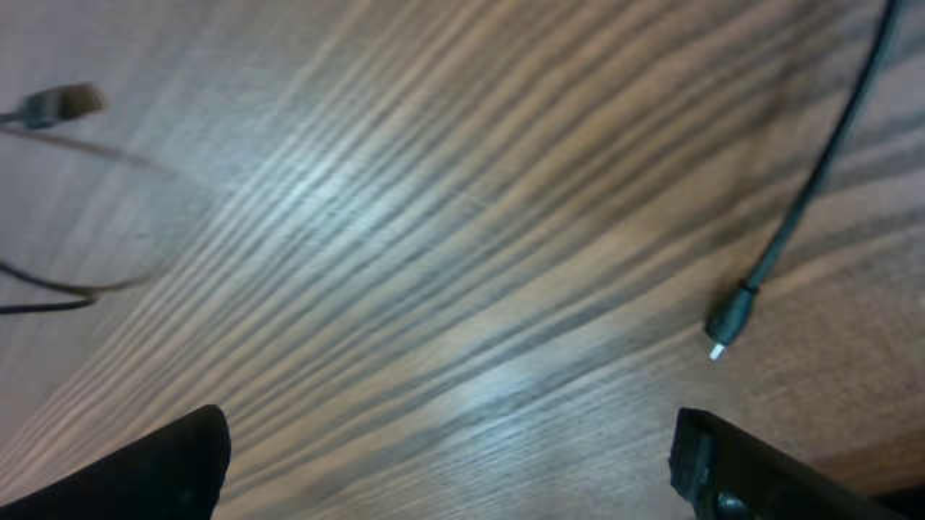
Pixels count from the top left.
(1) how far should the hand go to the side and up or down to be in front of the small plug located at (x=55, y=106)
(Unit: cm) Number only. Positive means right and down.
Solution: [-17.7, -4.8]
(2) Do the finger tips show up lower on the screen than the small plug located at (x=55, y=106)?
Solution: yes
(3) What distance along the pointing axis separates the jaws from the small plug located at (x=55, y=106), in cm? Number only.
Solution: 14.0
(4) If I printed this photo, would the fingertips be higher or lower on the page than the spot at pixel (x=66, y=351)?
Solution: lower
